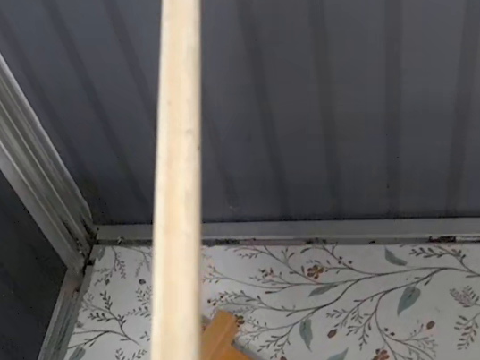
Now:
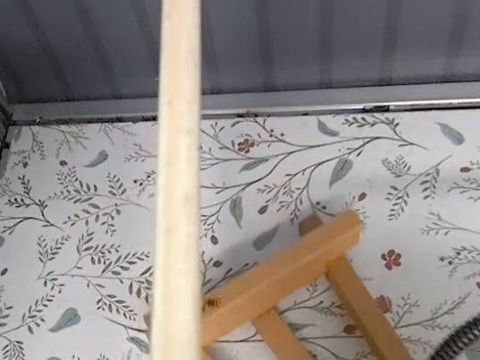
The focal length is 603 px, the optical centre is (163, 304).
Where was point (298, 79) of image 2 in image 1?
[365, 209]
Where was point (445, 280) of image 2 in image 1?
out of view
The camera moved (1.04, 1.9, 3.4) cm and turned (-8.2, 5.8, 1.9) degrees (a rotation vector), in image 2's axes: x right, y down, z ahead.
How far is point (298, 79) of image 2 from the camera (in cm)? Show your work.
In image 1: (365, 209)
Lens distortion: small, but non-square pixels can throw off triangulation
Depth by eye: about 59.5 cm
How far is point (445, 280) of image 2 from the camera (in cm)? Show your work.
In image 1: out of view, so can't triangulate
Depth by eye: about 48.5 cm
